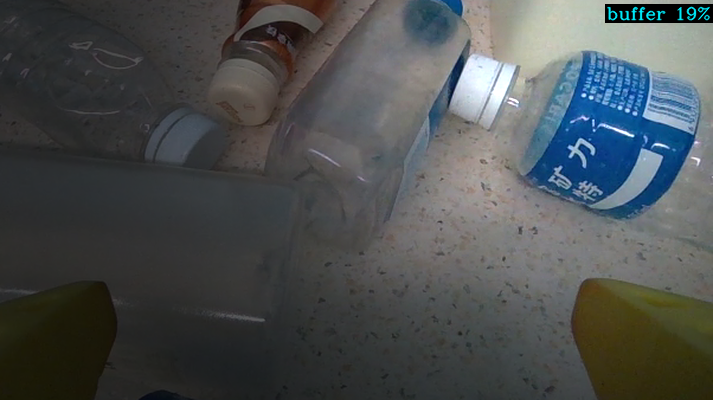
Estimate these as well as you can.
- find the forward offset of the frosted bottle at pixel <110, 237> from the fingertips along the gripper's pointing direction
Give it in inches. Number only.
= 1.3
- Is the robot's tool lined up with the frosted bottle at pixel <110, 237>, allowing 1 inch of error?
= no
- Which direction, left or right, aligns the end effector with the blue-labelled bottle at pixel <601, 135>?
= right
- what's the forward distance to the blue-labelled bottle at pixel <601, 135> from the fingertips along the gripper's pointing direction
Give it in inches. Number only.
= 3.5
